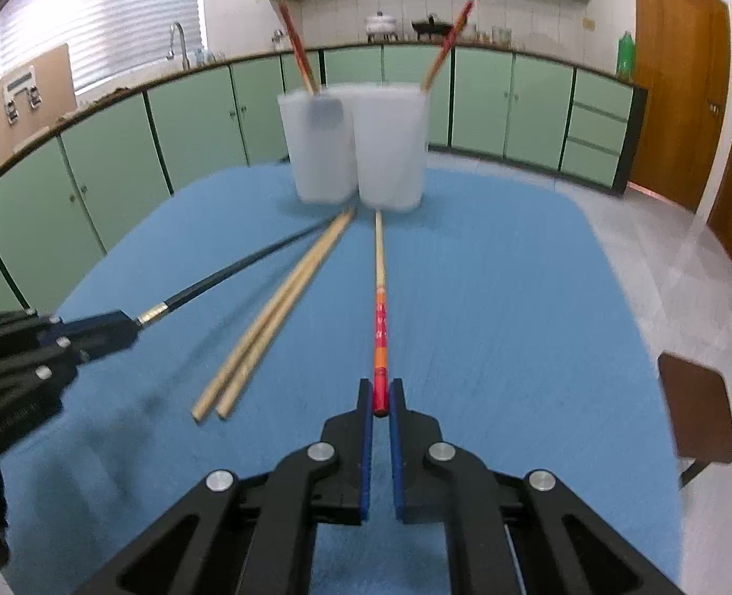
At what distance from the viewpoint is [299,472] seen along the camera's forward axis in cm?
6.6

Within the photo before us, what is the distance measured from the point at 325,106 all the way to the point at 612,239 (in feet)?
4.92

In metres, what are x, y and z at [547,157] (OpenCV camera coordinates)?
(1.096, -0.879, 1.636)

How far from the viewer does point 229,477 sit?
0.06m

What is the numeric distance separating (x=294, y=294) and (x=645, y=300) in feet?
4.19

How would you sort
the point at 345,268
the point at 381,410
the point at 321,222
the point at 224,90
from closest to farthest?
1. the point at 381,410
2. the point at 345,268
3. the point at 321,222
4. the point at 224,90

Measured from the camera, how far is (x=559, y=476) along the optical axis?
12.7cm

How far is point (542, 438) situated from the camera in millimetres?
145

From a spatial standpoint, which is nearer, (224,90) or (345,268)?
(345,268)

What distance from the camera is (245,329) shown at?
0.22 meters

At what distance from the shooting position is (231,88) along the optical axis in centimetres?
131.5

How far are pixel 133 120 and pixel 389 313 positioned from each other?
57.66 inches

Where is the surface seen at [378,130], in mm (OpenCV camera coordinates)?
(10, -156, 274)

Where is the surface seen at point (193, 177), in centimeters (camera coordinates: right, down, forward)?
(-85.0, -59.6, 135.8)

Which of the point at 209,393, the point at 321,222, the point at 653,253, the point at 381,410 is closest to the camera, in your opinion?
the point at 381,410

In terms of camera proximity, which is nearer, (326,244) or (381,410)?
(381,410)

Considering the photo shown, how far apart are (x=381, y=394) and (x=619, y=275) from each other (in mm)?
1327

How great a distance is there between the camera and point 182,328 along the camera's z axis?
0.22 meters

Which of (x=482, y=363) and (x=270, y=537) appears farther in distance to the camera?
(x=482, y=363)

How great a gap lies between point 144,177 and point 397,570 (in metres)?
1.57

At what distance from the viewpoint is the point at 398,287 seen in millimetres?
240

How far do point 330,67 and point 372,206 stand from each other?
2.18 m

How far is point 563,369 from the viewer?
0.17 metres
